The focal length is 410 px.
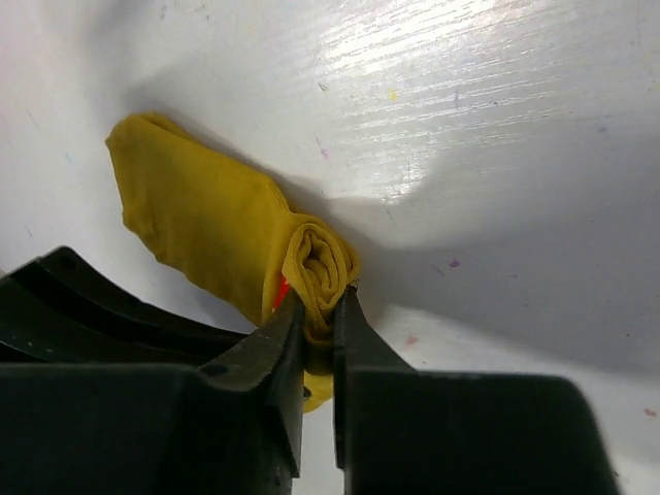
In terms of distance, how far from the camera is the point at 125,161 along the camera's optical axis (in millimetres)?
187

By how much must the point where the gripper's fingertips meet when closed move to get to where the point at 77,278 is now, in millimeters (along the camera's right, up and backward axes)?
(-104, 4, -19)

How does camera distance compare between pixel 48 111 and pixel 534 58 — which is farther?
pixel 48 111

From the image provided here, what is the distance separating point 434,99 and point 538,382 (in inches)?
3.39

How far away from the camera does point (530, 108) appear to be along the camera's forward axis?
0.092 m

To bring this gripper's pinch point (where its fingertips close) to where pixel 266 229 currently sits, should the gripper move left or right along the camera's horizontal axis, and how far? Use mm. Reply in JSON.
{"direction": "left", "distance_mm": 22}

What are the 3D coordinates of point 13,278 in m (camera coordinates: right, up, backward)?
(-0.126, -0.013, -0.156)

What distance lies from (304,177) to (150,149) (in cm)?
8.0

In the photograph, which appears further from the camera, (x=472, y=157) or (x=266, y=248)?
(x=266, y=248)

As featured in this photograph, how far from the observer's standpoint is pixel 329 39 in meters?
0.112

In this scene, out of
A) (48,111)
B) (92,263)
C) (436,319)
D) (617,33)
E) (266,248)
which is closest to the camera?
(617,33)

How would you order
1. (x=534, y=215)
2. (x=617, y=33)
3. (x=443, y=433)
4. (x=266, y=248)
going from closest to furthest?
1. (x=443, y=433)
2. (x=617, y=33)
3. (x=534, y=215)
4. (x=266, y=248)

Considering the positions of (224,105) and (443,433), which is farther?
(224,105)

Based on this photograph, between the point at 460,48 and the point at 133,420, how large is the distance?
98mm

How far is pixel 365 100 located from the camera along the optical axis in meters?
0.115

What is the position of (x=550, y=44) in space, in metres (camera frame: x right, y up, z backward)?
(0.045, 0.042, -0.084)

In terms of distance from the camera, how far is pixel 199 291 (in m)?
0.230

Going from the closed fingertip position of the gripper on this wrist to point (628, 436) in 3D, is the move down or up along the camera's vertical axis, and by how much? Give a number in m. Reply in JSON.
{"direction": "down", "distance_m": 0.038}

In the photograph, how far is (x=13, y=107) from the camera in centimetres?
25.4

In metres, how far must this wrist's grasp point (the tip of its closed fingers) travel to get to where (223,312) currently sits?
0.101

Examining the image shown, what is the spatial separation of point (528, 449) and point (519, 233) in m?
0.087

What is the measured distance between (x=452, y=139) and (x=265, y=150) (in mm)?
70

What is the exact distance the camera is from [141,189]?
0.193 metres

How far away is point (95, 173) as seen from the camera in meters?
0.234

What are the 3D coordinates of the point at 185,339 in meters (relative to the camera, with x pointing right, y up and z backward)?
(-0.064, -0.040, -0.169)

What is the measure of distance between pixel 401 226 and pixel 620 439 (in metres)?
0.092

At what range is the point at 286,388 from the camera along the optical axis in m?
0.071
